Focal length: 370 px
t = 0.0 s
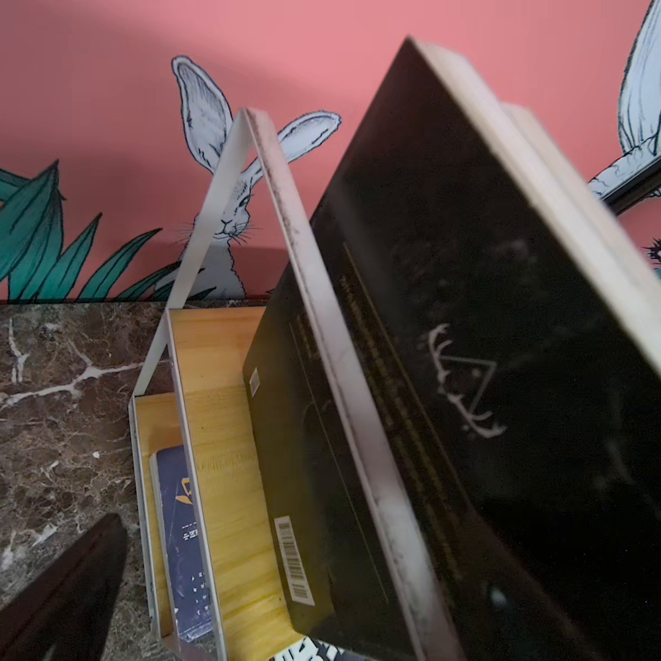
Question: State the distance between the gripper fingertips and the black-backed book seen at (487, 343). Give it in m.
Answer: ~0.07 m

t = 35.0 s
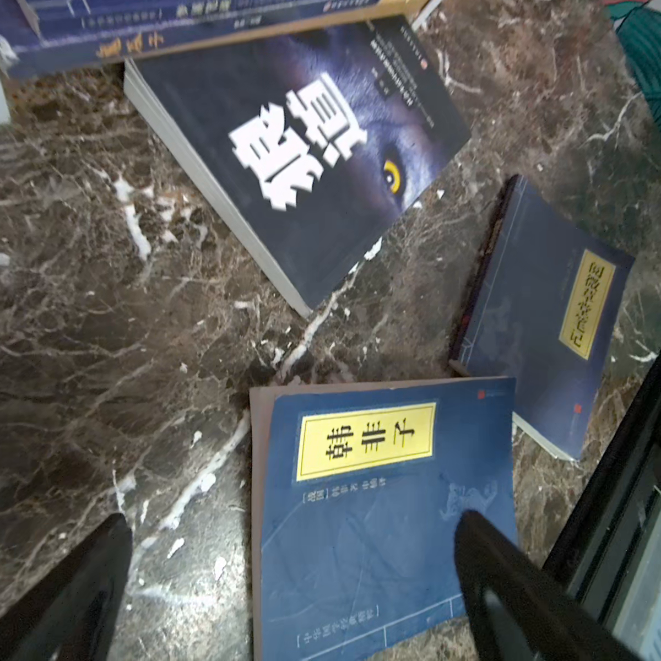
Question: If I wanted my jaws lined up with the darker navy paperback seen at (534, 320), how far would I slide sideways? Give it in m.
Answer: 0.20 m right

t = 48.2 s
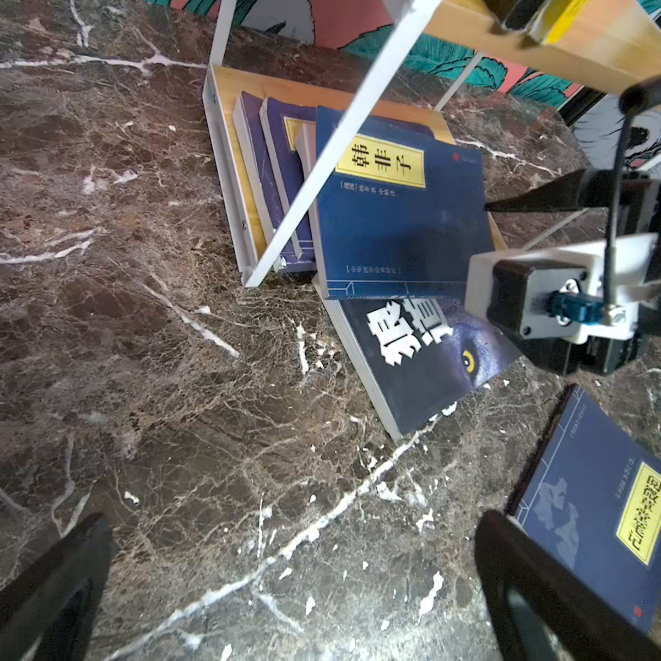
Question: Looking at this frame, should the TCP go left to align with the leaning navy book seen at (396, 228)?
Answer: nope

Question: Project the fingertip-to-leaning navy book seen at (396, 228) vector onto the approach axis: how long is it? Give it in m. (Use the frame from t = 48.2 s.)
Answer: ~0.23 m

